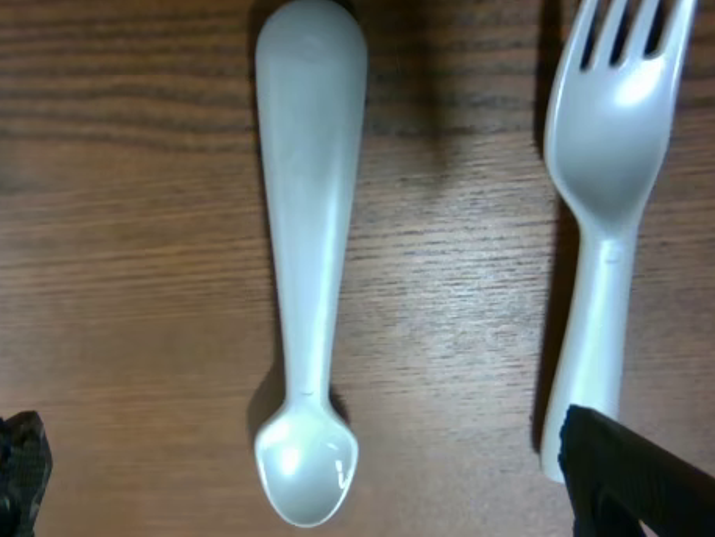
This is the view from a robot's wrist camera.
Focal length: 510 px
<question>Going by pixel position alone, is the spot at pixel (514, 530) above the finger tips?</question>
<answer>No.</answer>
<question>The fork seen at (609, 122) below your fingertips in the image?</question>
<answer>No.</answer>
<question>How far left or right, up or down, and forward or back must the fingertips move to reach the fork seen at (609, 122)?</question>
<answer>6.7 cm right, 5.2 cm up and 3.6 cm forward.</answer>
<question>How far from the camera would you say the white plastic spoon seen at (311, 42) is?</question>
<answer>Approximately 9.7 cm.</answer>
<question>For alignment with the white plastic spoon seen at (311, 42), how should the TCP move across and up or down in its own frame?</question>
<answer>0.4 cm right and 6.8 cm up.</answer>
